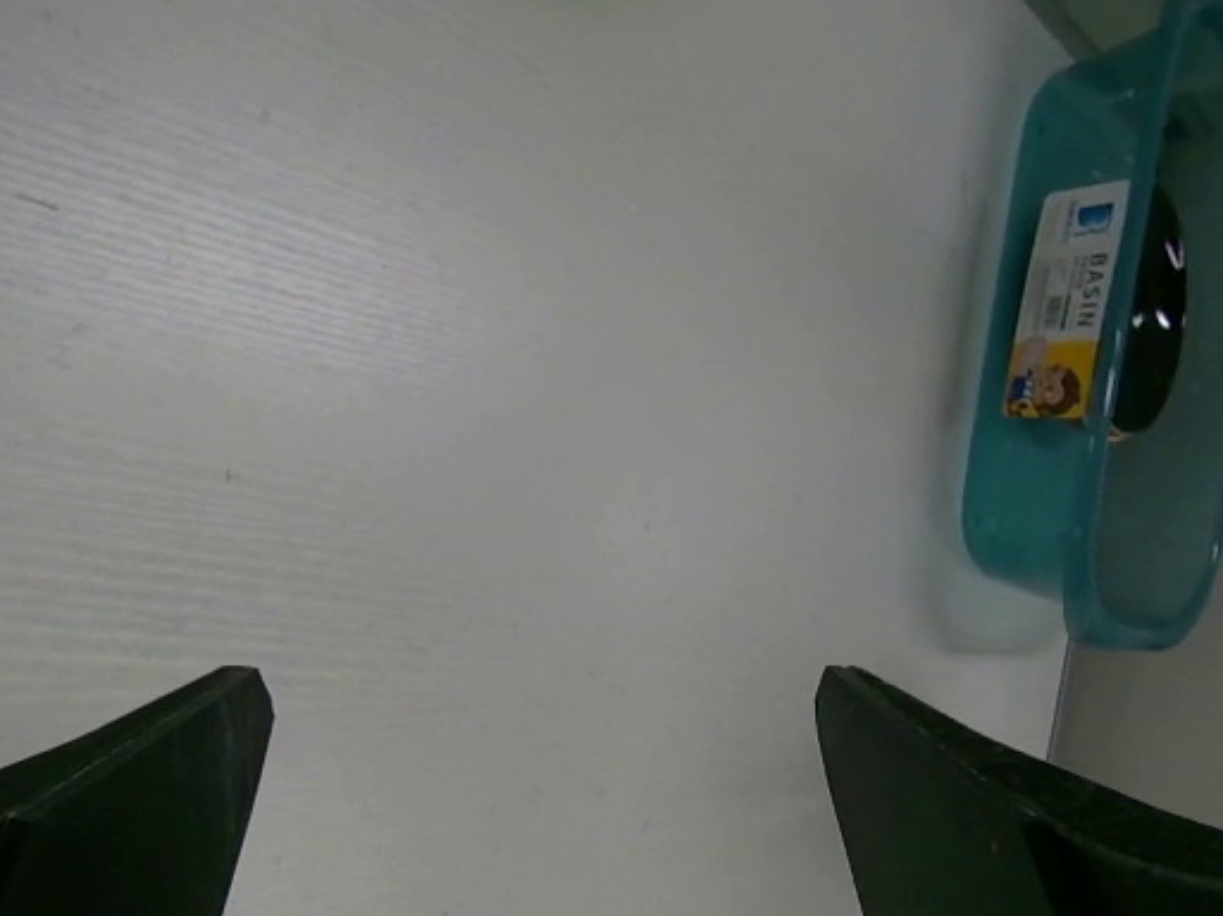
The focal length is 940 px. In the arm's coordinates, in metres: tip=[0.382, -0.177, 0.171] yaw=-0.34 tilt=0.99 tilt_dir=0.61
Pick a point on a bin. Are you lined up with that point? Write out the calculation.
Bin: pixel (1116, 356)
Where the gripper would land if it went straight down: (198, 586)
Error right in the picture ~ 0.429 m
Error up in the picture ~ 0.081 m
Picture right, in the arm's axes = (cos(yaw), sin(yaw)) = (cos(-0.34), sin(-0.34)) = (0.943, -0.333)
Picture up, in the arm's axes = (-sin(yaw), cos(yaw)) = (0.333, 0.943)
Move = error right * picture right + error up * picture up = 0.429 * (0.943, -0.333) + 0.081 * (0.333, 0.943) = (0.432, -0.066) m
Target = tip + move = (0.382, -0.177) + (0.432, -0.066) = (0.814, -0.243) m
Distance to move = sqrt(0.432**2 + (-0.066)**2) = 0.437 m
Lined up (within 0.02 m)? 0.437 >= 0.02, so no
